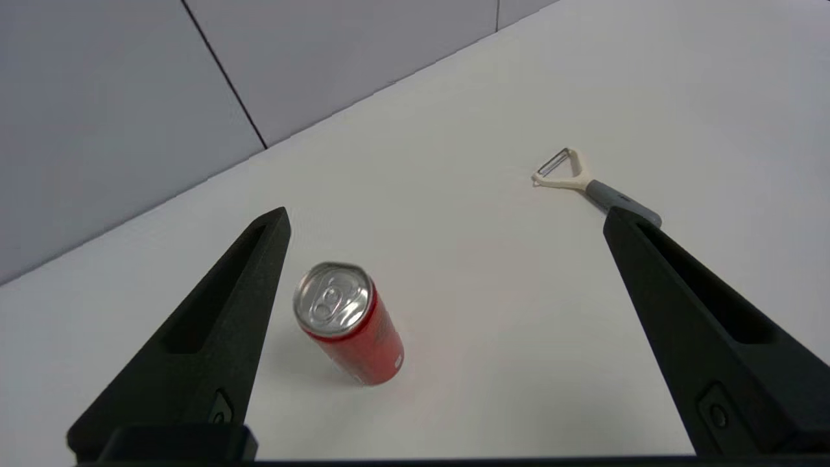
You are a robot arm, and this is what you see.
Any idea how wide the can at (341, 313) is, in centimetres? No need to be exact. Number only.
5

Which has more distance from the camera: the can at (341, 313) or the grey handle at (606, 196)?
grey handle

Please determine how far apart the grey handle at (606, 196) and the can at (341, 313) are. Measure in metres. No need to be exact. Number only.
0.32

